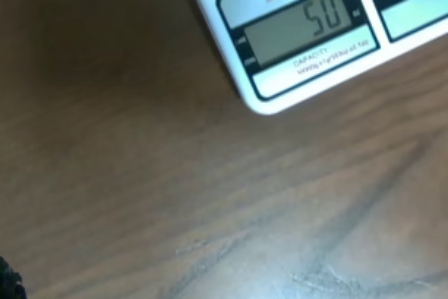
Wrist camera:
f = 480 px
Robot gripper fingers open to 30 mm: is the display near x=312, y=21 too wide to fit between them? No
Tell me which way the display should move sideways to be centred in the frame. left
